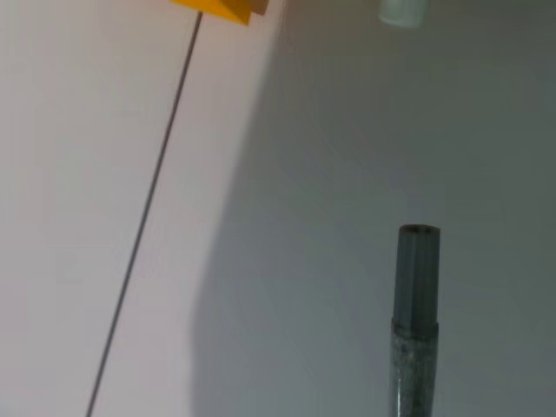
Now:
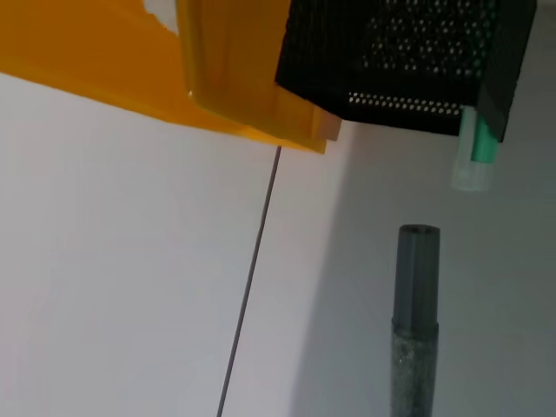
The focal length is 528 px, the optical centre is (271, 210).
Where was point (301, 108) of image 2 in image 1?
out of view
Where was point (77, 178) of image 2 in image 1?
out of view
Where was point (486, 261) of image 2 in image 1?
[400, 158]
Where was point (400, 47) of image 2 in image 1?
out of view
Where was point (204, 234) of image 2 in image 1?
[98, 109]
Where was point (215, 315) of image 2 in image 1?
[103, 202]
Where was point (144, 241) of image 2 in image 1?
[28, 113]
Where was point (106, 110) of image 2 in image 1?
out of view
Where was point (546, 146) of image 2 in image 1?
[480, 36]
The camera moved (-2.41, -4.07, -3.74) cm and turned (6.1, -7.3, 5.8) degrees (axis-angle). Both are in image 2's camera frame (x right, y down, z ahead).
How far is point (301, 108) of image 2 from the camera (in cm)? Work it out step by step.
In image 1: out of view, so can't triangulate
Depth by eye ≈ 32.8 cm
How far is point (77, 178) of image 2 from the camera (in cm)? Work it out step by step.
In image 1: out of view, so can't triangulate
Depth by eye ≈ 51.6 cm
